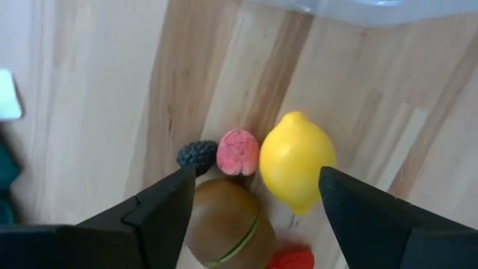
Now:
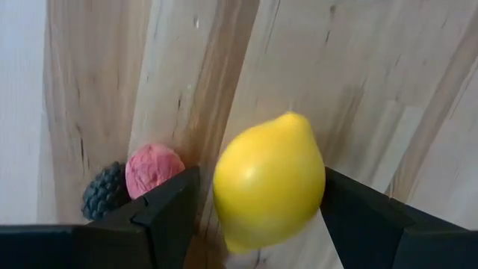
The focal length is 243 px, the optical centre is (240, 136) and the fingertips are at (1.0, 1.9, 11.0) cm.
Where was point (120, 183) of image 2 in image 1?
[206, 154]
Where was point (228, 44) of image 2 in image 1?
[286, 54]
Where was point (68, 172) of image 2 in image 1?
[157, 143]
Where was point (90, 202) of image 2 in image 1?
[182, 164]
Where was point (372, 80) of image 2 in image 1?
[389, 87]
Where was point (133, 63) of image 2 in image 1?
[216, 64]
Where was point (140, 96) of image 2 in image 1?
[218, 87]
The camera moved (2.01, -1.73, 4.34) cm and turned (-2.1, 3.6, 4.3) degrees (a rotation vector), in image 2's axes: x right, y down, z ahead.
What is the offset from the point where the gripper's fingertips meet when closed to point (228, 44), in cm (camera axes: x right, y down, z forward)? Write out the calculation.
Same point in image 1: (286, 54)
Lens distortion: small
Corrected for the turn = (286, 54) rotated by (2.1, -3.6, -4.3) degrees = (264, 42)
Disparity in x = 264 - 228 = 36 px
Pixels from centre = 264 - 240 = 24 px
Depth = (focal length * move right - pixels from centre * move ahead) / disparity = (243 * 2.01 - 24 * 4.34) / 36 = (488.43 - 104.16) / 36 = 384.27 / 36 = 10.7 cm
Right of the camera = (x - centre x) * depth / focal length = (228 - 240) * 10.7 / 243 = -0.5 cm
Down from the camera = (y - centre y) * depth / focal length = (44 - 136) * 10.7 / 243 = -4.1 cm
Offset = (right, down, depth) - fingertips = (-0.5, -4.1, 10.7) - (1.0, 1.9, 11.0) = (-1.5, -6.0, -0.3) cm
Would closing now pinch that exact spot? no
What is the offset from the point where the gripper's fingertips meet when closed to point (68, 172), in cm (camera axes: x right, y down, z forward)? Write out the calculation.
Same point in image 1: (157, 143)
Lens distortion: small
Corrected for the turn = (157, 143) rotated by (2.1, -3.6, -4.3) degrees = (140, 141)
Disparity in x = 140 - 68 = 72 px
Pixels from centre = 140 - 240 = -100 px
Depth = (focal length * move right - pixels from centre * move ahead) / disparity = (243 * 2.01 - (-100) * 4.34) / 72 = (488.43 - (-434)) / 72 = 922.43 / 72 = 12.8 cm
Right of the camera = (x - centre x) * depth / focal length = (68 - 240) * 12.8 / 243 = -9.1 cm
Down from the camera = (y - centre y) * depth / focal length = (172 - 136) * 12.8 / 243 = 1.9 cm
Offset = (right, down, depth) - fingertips = (-9.1, 1.9, 12.8) - (1.0, 1.9, 11.0) = (-10.1, 0.0, 1.8) cm
Would closing now pinch that exact spot? no
